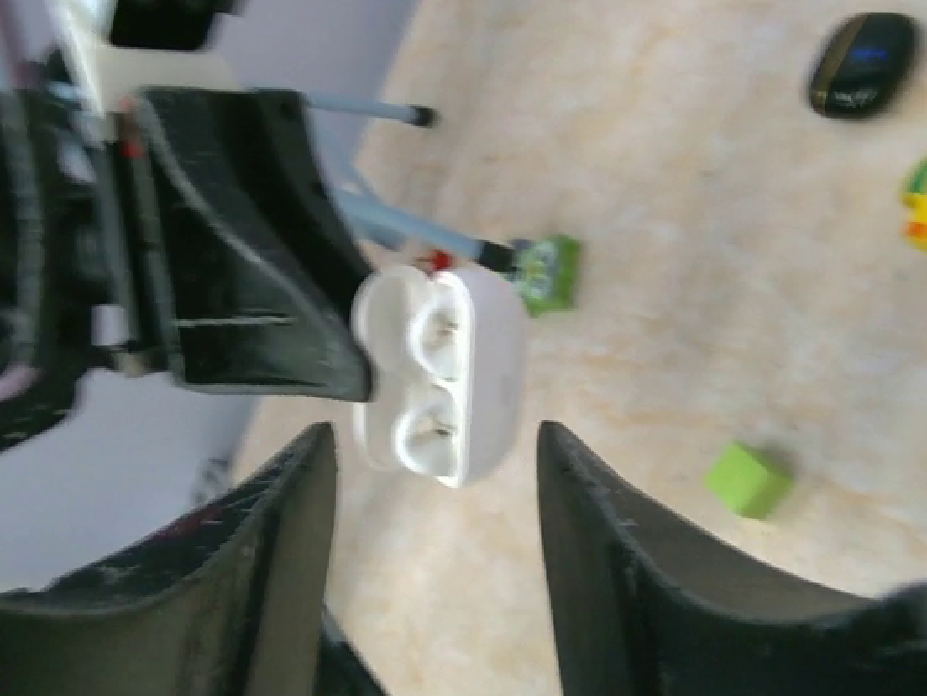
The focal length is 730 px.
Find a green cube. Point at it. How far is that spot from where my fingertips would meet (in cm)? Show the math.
Where the fingertips would meet: pixel (437, 435), depth ~ 14.9 cm
Green cube: pixel (751, 485), depth ~ 32.8 cm
Ahead = object depth - fingertip depth = 32.8 - 14.9 = 17.9 cm
Right of the fingertips ~ 13.7 cm
Down from the fingertips ~ 4.8 cm
Distance = sqrt(ahead**2 + right**2 + down**2) = sqrt(17.9**2 + 13.7**2 + 4.8**2) = 23.0 cm
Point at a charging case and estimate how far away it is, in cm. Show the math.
Location: (449, 446)
Edge pixels: (440, 273), (440, 481)
Size in pixels = 481 - 273 = 208 px
True size ~ 6.2 cm
Depth = focal length * true size / size in pixels = 730 * 6.2 / 208 = 21.8 cm
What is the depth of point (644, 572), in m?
0.075
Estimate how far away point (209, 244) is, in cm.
24.6
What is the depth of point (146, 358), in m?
0.248
